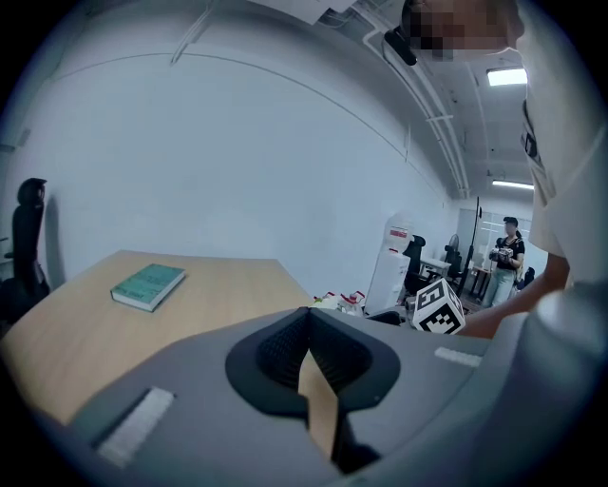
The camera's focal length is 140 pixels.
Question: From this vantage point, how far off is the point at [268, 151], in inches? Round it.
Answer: 31 inches.

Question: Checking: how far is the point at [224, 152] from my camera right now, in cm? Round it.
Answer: 68 centimeters.

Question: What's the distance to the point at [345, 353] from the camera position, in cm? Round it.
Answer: 6 centimeters.

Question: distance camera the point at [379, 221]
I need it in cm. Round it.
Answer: 144 centimeters.

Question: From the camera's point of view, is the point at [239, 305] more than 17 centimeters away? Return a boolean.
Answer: True

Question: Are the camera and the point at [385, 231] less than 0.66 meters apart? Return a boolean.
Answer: False

